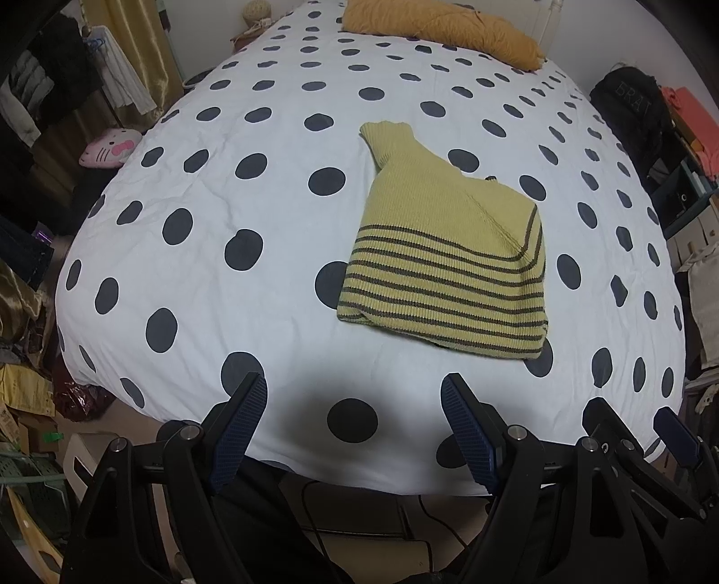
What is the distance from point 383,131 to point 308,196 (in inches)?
7.65

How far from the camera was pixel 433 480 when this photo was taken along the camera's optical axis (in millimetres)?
301

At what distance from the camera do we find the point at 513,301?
0.290 meters

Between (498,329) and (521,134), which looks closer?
(498,329)

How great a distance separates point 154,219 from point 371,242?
0.372 meters

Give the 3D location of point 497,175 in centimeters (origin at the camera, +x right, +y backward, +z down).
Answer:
(25.7, -40.7, -22.4)

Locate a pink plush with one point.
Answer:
(107, 148)

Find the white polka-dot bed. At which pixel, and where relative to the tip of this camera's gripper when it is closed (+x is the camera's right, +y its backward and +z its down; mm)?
(215, 251), offset (-193, -223, -106)

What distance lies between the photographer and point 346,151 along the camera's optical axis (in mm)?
420

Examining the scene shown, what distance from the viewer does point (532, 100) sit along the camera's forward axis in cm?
54.6

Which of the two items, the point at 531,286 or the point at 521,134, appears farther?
the point at 521,134

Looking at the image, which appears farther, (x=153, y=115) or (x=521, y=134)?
(x=153, y=115)

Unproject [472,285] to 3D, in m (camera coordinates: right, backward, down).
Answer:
(0.137, -0.296, -0.018)

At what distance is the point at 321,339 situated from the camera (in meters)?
0.318

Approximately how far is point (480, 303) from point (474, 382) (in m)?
0.094

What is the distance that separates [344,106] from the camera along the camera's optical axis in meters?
0.472

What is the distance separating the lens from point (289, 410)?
0.298 metres

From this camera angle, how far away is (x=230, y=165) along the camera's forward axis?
16.23 inches

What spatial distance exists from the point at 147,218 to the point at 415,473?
0.575m
